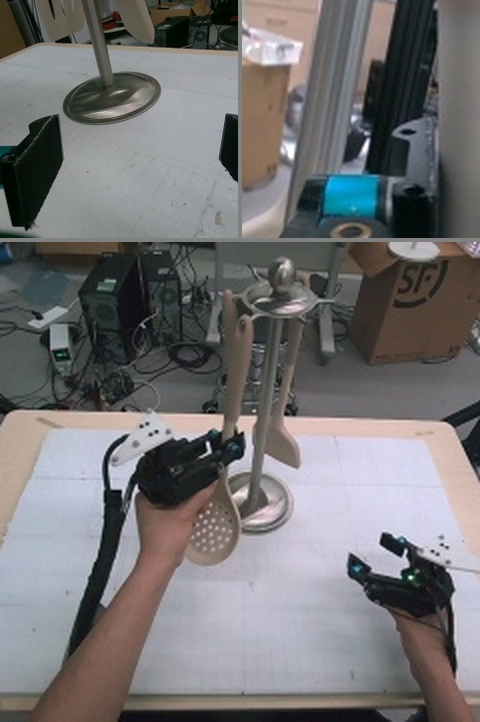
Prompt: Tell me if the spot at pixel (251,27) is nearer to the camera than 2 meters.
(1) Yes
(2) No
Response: 2

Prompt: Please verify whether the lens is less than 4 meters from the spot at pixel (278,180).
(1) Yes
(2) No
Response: 1

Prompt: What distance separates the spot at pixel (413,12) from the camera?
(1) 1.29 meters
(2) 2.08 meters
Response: 1

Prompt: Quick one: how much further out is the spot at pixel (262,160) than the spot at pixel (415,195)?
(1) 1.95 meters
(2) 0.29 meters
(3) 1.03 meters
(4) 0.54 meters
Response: 1

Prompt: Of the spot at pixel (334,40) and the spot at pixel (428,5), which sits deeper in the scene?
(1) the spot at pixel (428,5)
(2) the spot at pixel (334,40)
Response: 1

